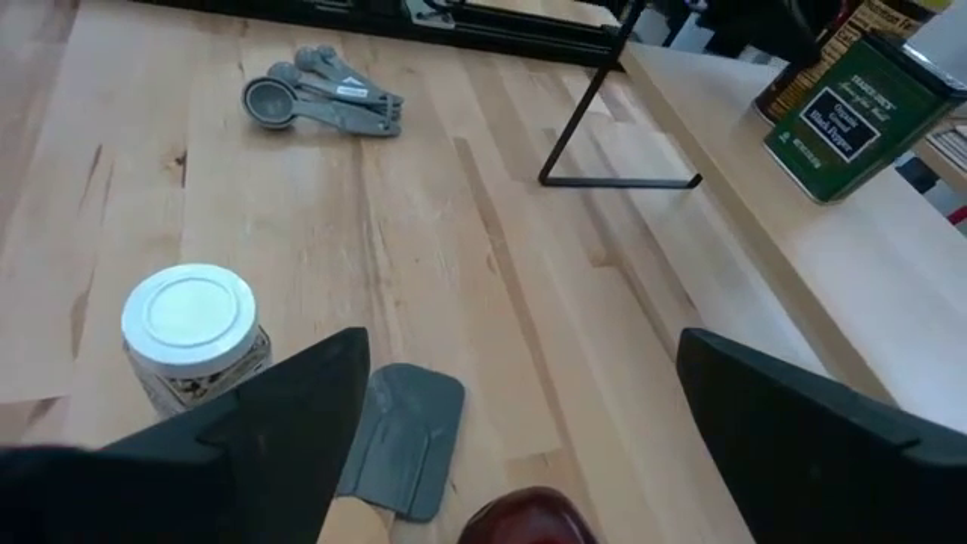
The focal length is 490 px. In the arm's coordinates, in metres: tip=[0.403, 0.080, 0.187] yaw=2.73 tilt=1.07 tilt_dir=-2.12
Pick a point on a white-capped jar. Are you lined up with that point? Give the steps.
White-capped jar: at (197, 339)
Going straight down, the gripper lands at: (408, 542)
Offset right in the picture ≈ -0.097 m
Offset up in the picture ≈ 0.039 m
Picture right, in the arm's axes = (cos(yaw), sin(yaw)) = (cos(2.73), sin(2.73)) = (-0.916, 0.400)
Picture up, in the arm's axes = (-sin(yaw), cos(yaw)) = (-0.400, -0.916)
Move = offset right × picture right + offset up × picture up = -0.097 × (-0.916, 0.400) + 0.039 × (-0.400, -0.916) = (0.073, -0.075) m
Target = tip + move = (0.403, 0.080) + (0.073, -0.075) = (0.476, 0.005) m
Distance to move = √(0.073² + (-0.075)²) = 0.105 m
Lined up (within 0.02 m)? 0.105 ≥ 0.02, so no
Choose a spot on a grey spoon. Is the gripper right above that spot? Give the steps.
Grey spoon: at (274, 105)
Going straight down, the gripper lands at: (408, 542)
Offset right in the picture ≈ -0.143 m
Offset up in the picture ≈ 0.297 m
Picture right, in the arm's axes = (cos(yaw), sin(yaw)) = (cos(2.73), sin(2.73)) = (-0.916, 0.400)
Picture up, in the arm's axes = (-sin(yaw), cos(yaw)) = (-0.400, -0.916)
Move = offset right × picture right + offset up × picture up = -0.143 × (-0.916, 0.400) + 0.297 × (-0.400, -0.916) = (0.012, -0.329) m
Target = tip + move = (0.403, 0.080) + (0.012, -0.329) = (0.415, -0.249) m
Distance to move = √(0.012² + (-0.329)²) = 0.329 m
Lined up (within 0.02 m)? 0.329 ≥ 0.02, so no
